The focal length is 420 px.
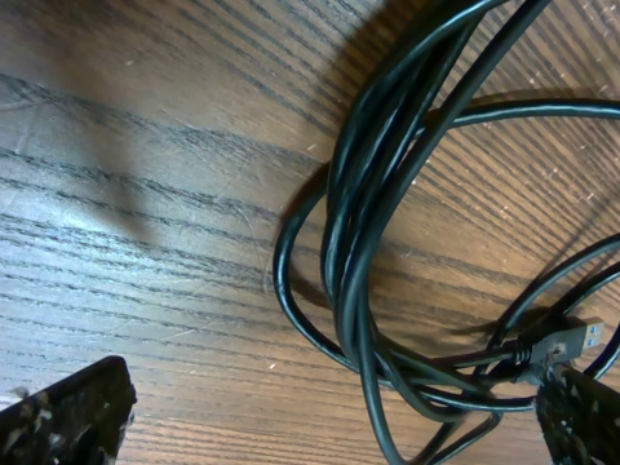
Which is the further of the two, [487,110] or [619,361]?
[619,361]

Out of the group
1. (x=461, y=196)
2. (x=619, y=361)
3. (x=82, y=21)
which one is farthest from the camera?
(x=619, y=361)

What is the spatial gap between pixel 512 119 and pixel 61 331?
0.144 meters

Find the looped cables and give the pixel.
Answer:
(361,233)

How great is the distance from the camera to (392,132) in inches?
3.90

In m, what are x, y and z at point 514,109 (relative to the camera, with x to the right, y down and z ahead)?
(0.056, -0.034, 0.111)

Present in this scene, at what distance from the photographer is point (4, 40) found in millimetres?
85

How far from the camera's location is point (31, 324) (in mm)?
124

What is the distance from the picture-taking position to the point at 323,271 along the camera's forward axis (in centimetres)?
12.1

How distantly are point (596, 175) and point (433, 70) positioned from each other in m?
0.080

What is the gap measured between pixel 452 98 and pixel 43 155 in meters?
0.096

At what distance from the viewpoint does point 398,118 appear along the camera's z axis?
98 mm

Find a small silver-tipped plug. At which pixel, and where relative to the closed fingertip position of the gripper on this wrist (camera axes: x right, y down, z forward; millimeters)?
[575, 339], offset (109, 12, 77)

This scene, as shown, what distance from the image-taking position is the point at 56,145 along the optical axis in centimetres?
9.8

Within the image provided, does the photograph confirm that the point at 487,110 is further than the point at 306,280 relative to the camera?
No

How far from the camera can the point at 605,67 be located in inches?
4.41

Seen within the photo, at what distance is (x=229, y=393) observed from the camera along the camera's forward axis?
0.158 metres

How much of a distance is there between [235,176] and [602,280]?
15.2 centimetres

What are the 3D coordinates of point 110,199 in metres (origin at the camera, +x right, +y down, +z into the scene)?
(-0.049, -0.008, 0.107)
